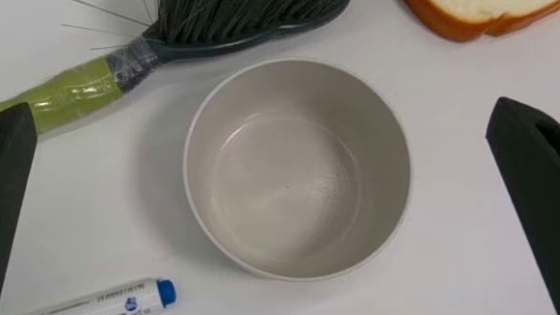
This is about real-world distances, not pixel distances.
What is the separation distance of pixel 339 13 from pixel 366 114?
0.280ft

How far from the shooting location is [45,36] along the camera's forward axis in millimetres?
375

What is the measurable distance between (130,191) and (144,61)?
7.5 cm

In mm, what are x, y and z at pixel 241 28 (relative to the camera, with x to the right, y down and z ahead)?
(-23, -74, 353)

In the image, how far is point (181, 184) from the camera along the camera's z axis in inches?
14.04

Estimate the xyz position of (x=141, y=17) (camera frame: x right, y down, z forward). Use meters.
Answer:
(-0.088, -0.088, 0.383)

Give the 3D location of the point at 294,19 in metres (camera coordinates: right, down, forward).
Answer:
(0.007, -0.080, 0.364)

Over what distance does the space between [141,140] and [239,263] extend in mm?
101

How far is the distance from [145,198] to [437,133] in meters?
0.18

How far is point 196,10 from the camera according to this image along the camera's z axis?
0.32 meters

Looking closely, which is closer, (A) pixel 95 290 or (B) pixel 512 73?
(A) pixel 95 290

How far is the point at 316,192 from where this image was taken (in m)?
0.36

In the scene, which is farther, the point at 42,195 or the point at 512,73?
the point at 512,73

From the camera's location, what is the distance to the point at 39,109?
1.096ft

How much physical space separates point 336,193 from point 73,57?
0.18 meters

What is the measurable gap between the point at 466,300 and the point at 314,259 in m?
0.09

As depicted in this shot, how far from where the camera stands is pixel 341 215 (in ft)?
1.16

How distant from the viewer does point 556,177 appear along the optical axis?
0.346 feet

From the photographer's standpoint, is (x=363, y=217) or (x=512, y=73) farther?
(x=512, y=73)

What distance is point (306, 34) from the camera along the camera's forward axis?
15.33 inches

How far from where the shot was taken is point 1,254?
3.92 inches
